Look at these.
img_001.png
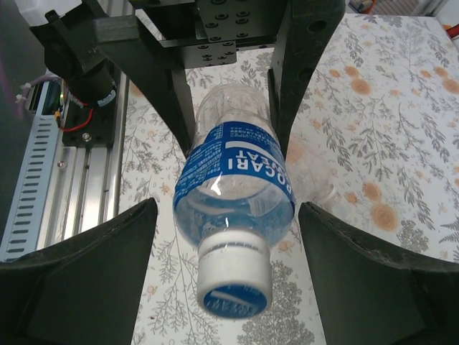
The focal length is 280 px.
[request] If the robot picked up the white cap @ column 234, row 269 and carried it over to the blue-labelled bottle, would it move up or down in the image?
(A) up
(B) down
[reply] (A) up
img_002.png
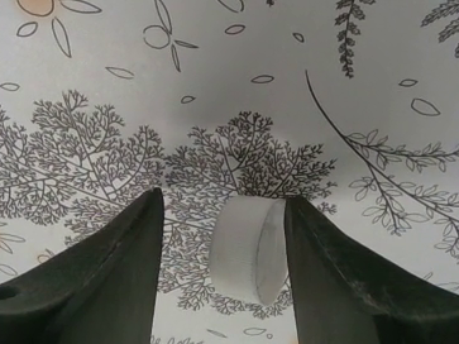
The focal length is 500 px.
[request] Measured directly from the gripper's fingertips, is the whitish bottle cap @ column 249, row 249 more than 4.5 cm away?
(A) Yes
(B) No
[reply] (B) No
